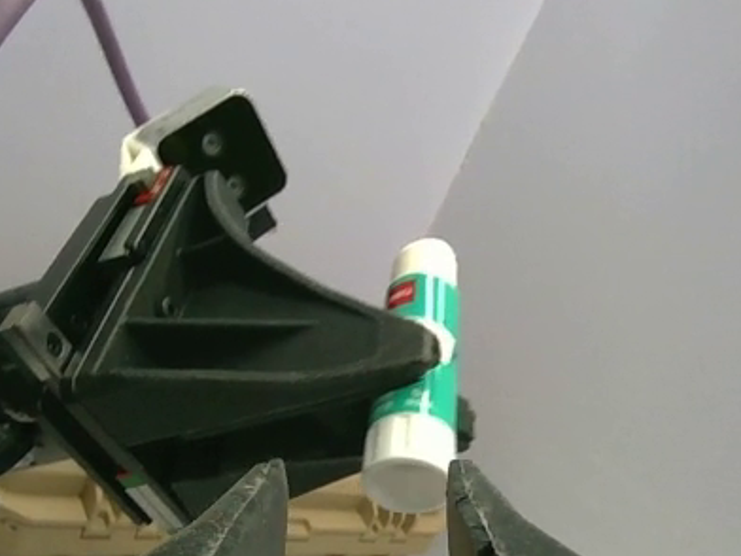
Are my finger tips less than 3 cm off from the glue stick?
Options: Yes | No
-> Yes
